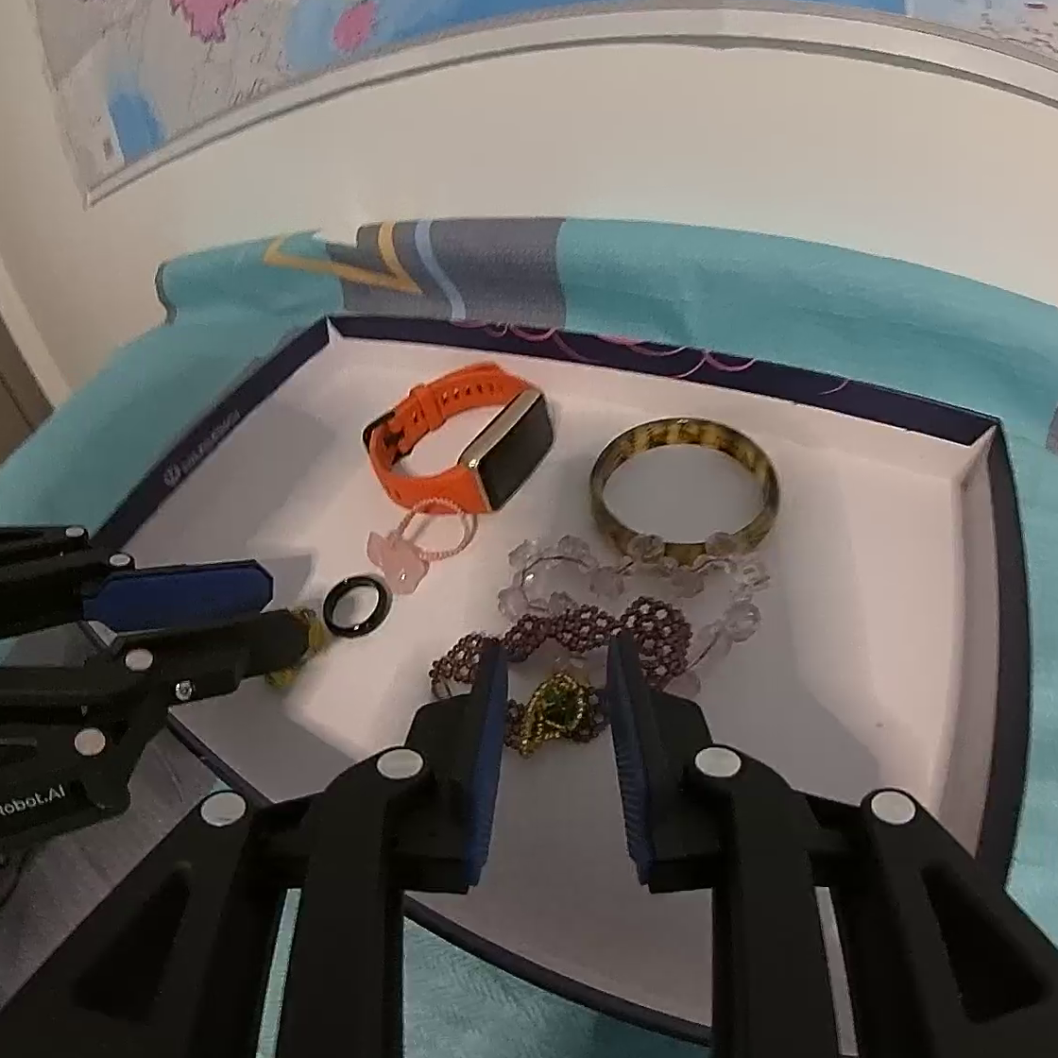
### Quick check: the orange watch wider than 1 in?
yes

